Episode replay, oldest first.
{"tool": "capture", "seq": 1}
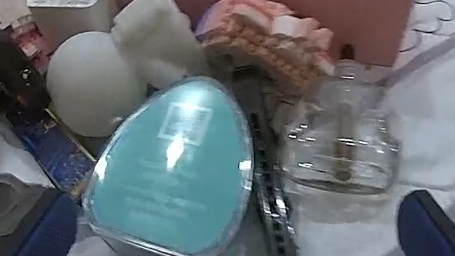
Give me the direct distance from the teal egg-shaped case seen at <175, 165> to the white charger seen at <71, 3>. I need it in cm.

9.1

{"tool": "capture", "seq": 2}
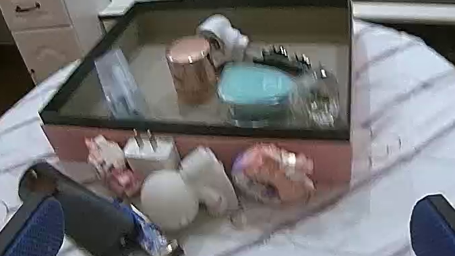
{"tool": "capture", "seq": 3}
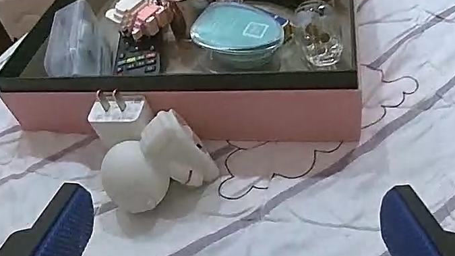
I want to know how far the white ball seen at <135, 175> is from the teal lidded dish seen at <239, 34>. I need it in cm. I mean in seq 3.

13.3

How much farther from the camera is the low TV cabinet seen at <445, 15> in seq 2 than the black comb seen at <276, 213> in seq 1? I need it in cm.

95.8

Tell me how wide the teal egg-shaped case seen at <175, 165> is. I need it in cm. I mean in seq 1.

5.3

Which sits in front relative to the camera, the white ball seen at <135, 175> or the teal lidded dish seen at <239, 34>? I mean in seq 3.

white ball

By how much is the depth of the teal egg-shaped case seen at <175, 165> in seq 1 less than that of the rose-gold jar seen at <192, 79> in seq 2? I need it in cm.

27.7

